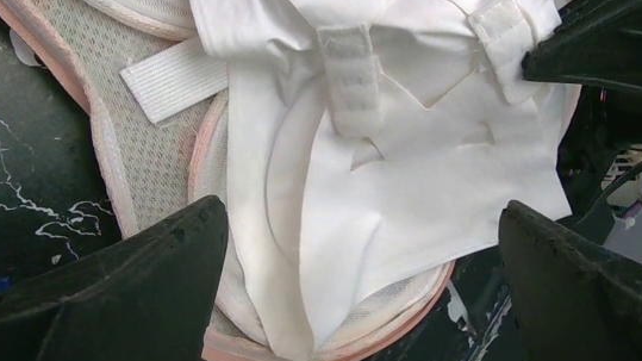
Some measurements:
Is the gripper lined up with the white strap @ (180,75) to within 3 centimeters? No.
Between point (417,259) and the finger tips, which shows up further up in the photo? The finger tips.
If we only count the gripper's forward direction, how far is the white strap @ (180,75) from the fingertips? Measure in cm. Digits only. 5.9
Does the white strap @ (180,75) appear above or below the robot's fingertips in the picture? Above.
